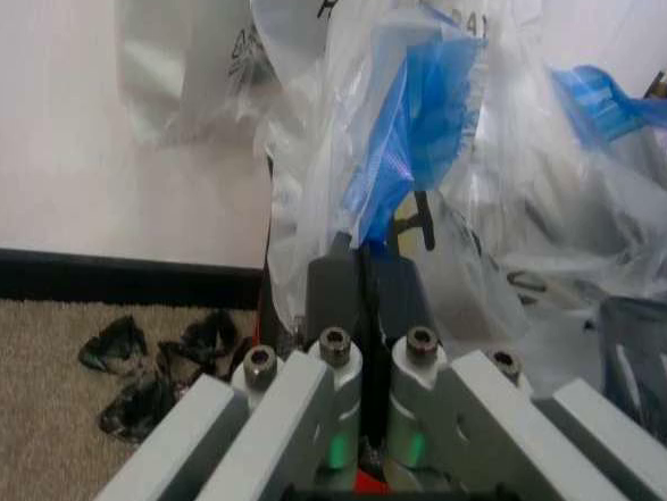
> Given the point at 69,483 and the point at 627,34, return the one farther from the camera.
The point at 627,34.
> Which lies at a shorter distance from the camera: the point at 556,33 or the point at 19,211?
The point at 19,211.
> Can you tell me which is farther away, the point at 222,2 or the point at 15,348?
The point at 15,348.
